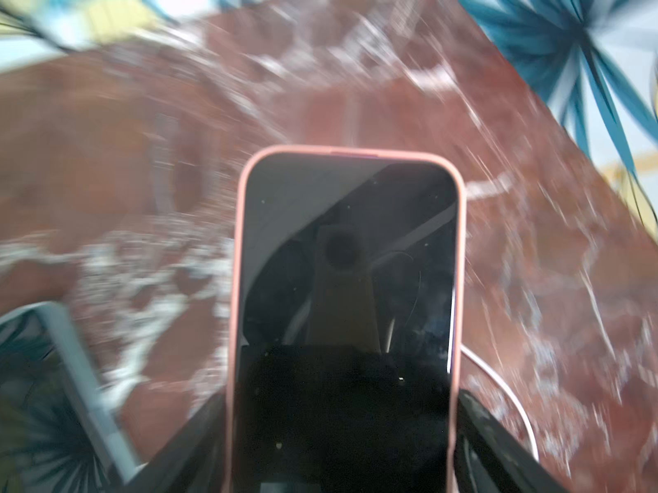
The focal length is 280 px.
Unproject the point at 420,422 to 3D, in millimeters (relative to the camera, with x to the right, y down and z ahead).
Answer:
(30, 54, 89)

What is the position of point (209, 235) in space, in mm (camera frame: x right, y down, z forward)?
(-109, -9, 257)

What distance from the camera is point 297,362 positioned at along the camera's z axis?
3.55 inches

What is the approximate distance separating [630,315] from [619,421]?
10.9cm

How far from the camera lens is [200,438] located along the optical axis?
0.240ft

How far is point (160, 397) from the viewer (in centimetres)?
21.9

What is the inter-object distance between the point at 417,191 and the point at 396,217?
11 mm

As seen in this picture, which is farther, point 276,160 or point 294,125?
point 294,125

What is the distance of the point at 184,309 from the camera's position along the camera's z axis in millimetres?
238

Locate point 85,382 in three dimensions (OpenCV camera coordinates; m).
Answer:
(-0.177, 0.093, 0.209)

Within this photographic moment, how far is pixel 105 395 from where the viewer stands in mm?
212

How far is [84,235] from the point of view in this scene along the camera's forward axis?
0.243 meters

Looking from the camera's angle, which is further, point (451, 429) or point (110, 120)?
point (110, 120)

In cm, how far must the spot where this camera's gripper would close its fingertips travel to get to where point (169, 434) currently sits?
19.0

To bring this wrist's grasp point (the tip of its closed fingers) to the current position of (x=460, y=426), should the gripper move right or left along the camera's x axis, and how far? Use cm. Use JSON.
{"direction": "right", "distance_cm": 3.7}

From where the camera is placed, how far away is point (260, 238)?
92mm

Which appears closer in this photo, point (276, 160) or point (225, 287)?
point (276, 160)

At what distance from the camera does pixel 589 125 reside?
39.0 cm

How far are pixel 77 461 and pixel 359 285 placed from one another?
246 mm

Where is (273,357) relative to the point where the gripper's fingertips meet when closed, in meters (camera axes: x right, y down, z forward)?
(-0.021, -0.017, -0.005)

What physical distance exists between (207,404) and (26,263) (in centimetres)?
25.6

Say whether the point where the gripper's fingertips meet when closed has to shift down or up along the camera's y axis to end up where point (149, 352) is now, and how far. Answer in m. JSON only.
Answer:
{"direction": "down", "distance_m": 0.029}

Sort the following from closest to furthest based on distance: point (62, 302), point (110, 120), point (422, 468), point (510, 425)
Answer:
point (422, 468)
point (62, 302)
point (510, 425)
point (110, 120)

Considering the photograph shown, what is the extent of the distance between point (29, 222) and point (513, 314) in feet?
1.476

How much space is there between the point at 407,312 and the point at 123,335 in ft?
0.781

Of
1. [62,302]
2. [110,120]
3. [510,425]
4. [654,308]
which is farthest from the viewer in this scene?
[654,308]

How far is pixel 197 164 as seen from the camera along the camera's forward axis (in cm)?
27.5
